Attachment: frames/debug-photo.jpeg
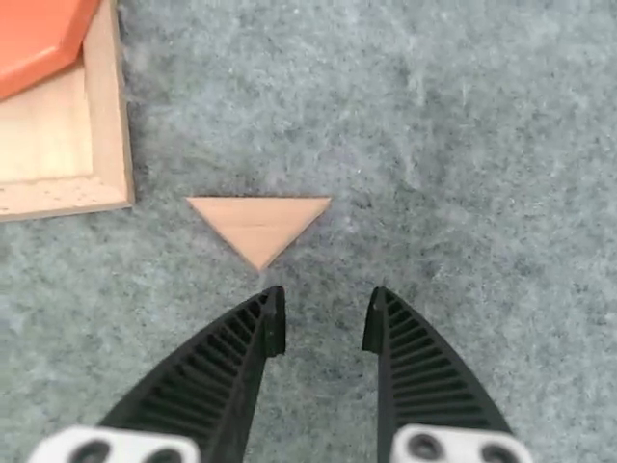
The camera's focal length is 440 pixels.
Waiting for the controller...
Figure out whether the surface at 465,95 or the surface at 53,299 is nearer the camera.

the surface at 53,299

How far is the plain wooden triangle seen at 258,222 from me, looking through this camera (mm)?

about 146 millimetres

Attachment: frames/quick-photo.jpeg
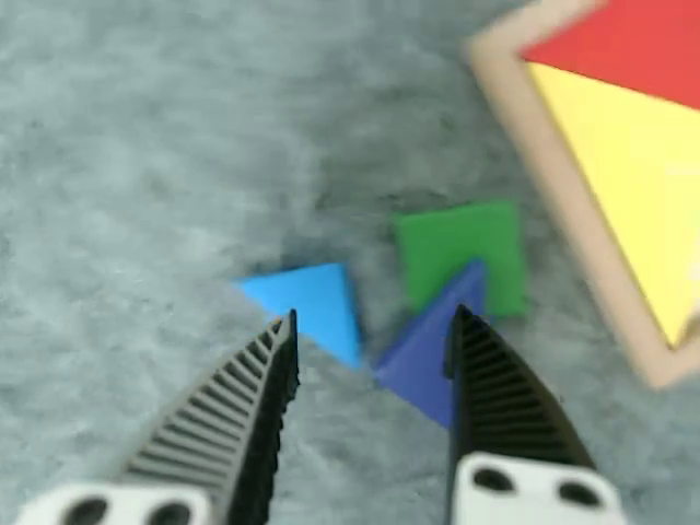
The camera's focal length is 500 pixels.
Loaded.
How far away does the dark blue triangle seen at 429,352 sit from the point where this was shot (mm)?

about 143 millimetres

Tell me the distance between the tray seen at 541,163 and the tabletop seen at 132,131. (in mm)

about 118 millimetres

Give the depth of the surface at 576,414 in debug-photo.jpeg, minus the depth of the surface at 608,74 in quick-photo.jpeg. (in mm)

24 millimetres

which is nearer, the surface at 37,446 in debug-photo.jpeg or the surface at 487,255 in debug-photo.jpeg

the surface at 37,446 in debug-photo.jpeg

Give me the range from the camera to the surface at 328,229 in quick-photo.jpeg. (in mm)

about 151 millimetres

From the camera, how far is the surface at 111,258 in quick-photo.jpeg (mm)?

about 151 millimetres

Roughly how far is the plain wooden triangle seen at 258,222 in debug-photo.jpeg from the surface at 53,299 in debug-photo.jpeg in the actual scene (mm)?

about 70 millimetres

